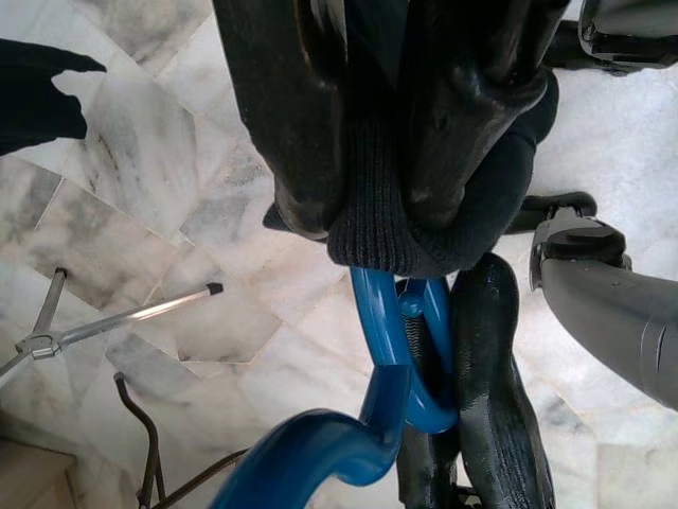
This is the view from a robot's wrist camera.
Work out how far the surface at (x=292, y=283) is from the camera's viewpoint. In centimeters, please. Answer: 93.1
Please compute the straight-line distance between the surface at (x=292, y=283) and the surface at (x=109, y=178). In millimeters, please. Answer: 476
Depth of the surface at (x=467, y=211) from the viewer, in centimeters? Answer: 8.1
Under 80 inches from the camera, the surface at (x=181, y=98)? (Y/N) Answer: Y.
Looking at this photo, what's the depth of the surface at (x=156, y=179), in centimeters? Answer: 91.7
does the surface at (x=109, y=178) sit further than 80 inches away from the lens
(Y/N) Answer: N.
